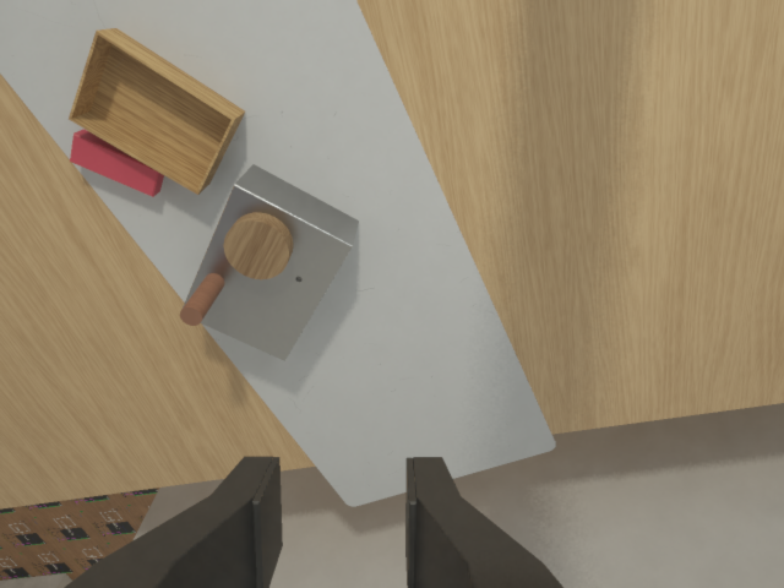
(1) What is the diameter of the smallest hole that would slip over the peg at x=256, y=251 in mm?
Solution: approx. 42 millimeters
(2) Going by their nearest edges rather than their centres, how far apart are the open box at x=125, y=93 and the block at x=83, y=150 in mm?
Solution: approx. 5 millimeters
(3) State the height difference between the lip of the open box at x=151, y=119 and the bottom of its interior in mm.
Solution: approx. 22 millimeters
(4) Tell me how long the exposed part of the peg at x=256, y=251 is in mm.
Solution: approx. 14 millimeters
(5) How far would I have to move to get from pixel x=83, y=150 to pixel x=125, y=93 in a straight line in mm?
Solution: approx. 48 millimeters
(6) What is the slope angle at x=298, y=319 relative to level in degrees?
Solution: approx. 0 degrees
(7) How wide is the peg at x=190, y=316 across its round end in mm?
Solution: approx. 14 millimeters
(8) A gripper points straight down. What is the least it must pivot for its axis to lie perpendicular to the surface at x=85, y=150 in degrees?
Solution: approx. 0 degrees
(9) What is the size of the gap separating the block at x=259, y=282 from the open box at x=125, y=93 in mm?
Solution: approx. 20 millimeters
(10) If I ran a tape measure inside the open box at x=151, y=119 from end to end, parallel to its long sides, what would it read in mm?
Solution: approx. 85 millimeters
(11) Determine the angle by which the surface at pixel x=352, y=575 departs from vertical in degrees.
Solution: approx. 0 degrees
